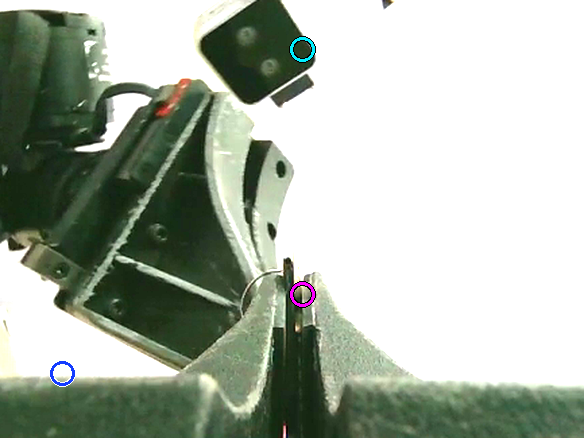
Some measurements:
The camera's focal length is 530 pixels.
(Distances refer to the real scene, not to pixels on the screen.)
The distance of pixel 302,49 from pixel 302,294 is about 0.141 metres.
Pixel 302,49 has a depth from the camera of 0.229 metres.
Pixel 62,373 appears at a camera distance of 0.920 metres.
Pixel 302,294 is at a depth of 0.121 metres.
